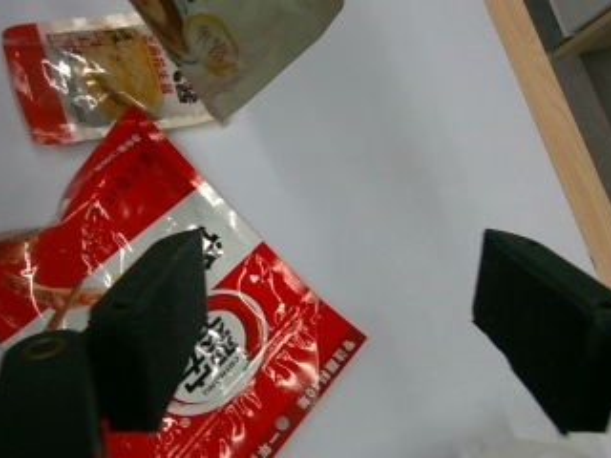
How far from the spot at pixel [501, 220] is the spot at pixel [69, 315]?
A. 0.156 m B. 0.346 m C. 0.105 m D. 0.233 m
B.
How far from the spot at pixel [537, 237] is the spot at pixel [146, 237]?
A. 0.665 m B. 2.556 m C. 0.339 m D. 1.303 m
C.
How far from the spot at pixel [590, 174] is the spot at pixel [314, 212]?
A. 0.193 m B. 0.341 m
B.
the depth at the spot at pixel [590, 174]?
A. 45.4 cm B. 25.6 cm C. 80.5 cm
A.
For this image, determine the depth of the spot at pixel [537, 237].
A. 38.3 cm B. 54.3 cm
A.
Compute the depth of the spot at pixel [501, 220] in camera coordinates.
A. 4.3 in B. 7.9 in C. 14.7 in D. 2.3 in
C.
